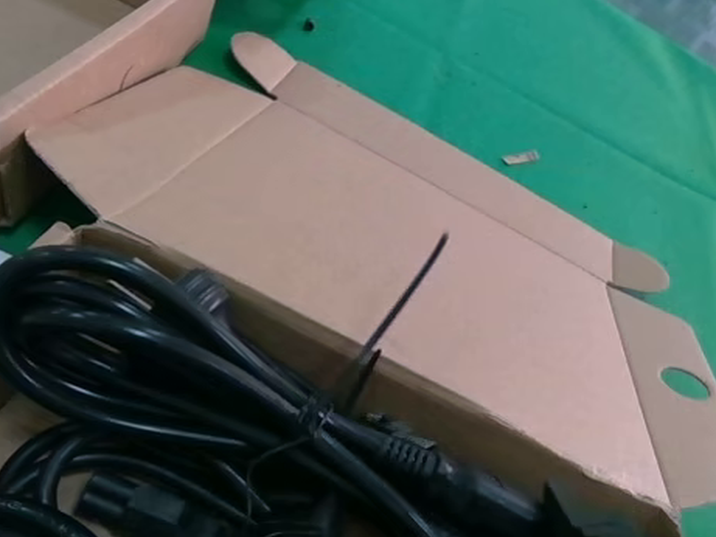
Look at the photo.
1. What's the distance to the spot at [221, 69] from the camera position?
14.1 inches
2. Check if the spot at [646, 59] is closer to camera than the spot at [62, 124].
no
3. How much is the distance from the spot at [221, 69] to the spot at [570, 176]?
9.8 inches
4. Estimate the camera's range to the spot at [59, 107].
9.3 inches
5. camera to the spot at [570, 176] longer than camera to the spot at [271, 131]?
yes
